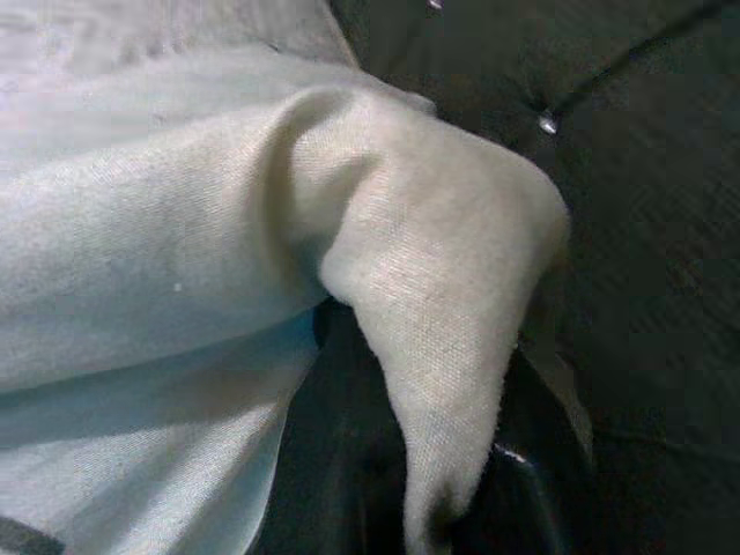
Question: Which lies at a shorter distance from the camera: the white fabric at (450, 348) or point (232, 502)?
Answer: The white fabric at (450, 348)

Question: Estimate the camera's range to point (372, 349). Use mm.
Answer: 64 millimetres

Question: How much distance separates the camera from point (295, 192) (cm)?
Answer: 6.4 centimetres

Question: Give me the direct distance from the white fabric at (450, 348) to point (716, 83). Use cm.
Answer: 26.8 centimetres

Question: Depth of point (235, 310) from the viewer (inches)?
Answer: 2.8 inches

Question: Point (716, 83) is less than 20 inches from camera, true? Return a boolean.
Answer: True

